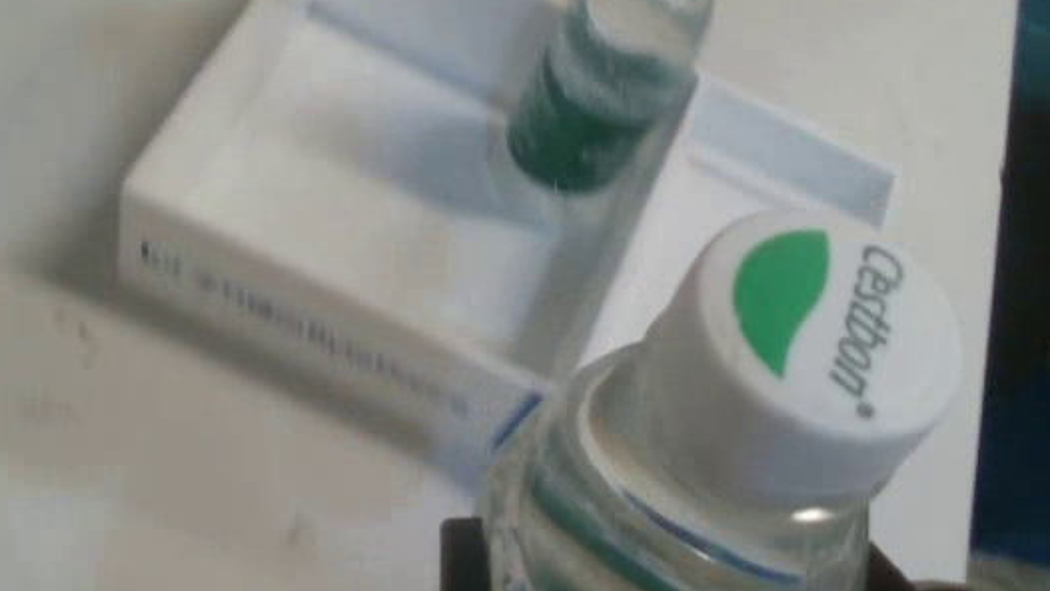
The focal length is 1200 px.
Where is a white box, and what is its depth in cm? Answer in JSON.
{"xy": [310, 204], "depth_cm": 57.8}
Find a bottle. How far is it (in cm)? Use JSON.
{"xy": [615, 68], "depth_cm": 50.1}
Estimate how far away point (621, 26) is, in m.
0.491
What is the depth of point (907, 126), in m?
0.701
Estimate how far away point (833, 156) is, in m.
0.626
